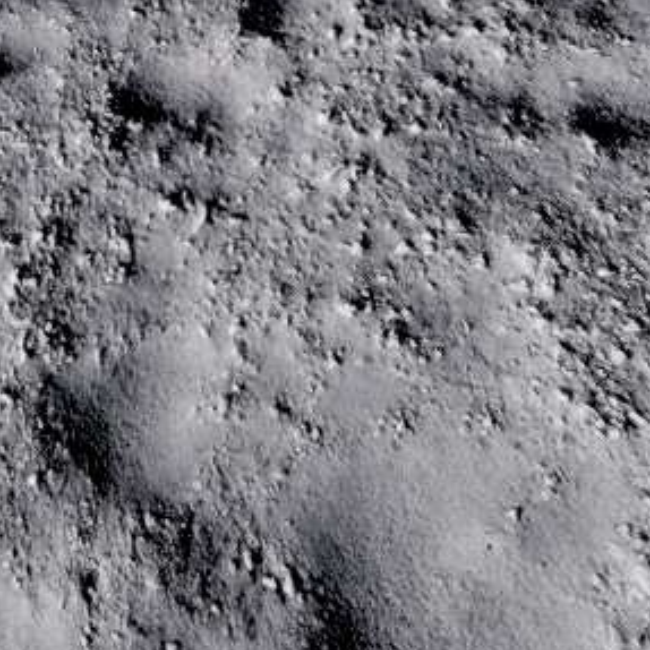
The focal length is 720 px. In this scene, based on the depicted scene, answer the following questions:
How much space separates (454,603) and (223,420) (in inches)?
50.8

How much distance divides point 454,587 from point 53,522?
75.5 inches

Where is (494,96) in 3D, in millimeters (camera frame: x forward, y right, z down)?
(3960, 883, -1247)

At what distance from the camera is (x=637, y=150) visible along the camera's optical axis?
144 inches

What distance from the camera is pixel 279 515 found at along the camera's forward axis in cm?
334

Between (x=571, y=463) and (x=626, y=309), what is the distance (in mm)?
732

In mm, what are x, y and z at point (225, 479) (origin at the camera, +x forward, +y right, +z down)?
(3459, -496, 712)

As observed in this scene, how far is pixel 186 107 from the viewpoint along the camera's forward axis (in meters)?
4.44

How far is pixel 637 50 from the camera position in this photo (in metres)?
3.87

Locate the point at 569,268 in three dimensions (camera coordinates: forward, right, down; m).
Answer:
(3.51, 1.09, -0.28)

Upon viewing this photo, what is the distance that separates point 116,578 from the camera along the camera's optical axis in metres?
3.38

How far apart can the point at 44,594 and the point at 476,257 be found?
2.63 meters

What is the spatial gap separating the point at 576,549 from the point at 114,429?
2167mm

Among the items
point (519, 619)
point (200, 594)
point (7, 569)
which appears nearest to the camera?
point (519, 619)

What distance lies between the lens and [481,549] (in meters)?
3.13

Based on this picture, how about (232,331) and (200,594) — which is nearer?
(200,594)

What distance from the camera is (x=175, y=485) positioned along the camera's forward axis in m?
3.50

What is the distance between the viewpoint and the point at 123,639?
327 cm

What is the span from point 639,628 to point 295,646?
1.30 m

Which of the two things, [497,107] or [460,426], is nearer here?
[460,426]

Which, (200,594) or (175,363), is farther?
(175,363)

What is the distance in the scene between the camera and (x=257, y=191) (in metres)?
4.07

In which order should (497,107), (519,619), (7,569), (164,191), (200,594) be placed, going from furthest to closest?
(164,191), (497,107), (7,569), (200,594), (519,619)
